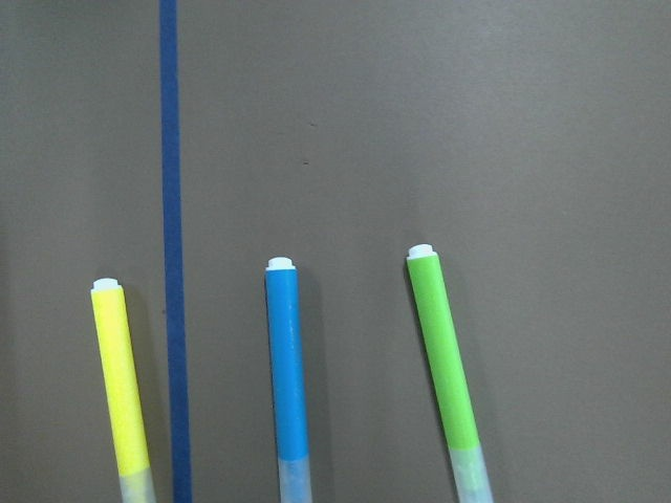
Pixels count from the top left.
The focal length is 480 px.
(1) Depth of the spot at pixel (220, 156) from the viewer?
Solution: About 26.1 centimetres from the camera.
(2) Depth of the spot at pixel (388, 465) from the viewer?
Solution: About 24.3 centimetres from the camera.
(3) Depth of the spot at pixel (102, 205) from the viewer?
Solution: About 26.4 centimetres from the camera.
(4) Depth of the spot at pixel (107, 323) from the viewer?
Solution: About 24.6 centimetres from the camera.
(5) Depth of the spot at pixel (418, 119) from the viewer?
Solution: About 25.4 centimetres from the camera.
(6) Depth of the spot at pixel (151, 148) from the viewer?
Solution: About 26.4 centimetres from the camera.
